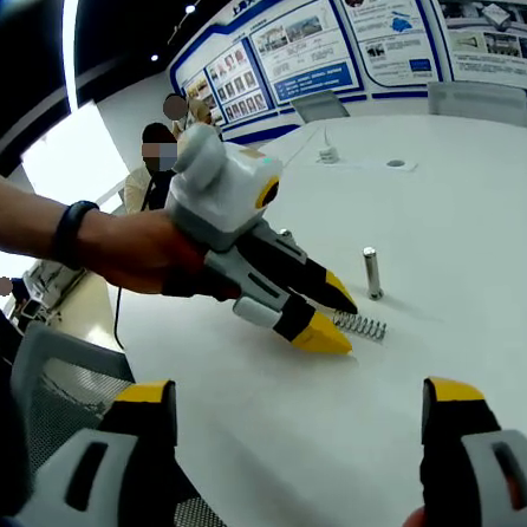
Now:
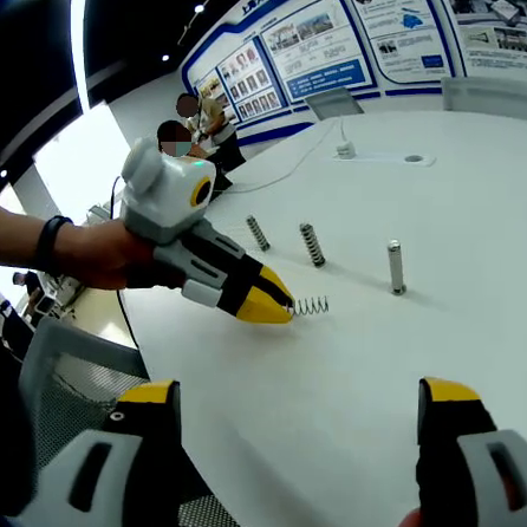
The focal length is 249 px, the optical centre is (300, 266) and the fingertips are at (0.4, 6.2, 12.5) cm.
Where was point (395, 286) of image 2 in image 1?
[372, 291]
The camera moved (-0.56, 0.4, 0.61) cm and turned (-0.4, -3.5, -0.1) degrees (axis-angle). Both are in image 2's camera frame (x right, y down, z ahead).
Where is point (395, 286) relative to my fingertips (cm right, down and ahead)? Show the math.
Same point in image 1: (372, 291)
Lens distortion: small
With the camera's turn undone = (372, 291) rotated by (0.4, 3.5, 0.1) degrees = (389, 290)
Disparity in x = 389 - 395 = -6 px, too small to triangulate
Estimated depth ≈ 22.9 cm
Right of the camera ≈ 9.2 cm
Down from the camera ≈ 2.0 cm
Offset = (right, down, depth) - fingertips = (9.2, 2.0, 22.9) - (0.4, 6.2, 12.5) = (8.8, -4.2, 10.4) cm
Between the fingers? no
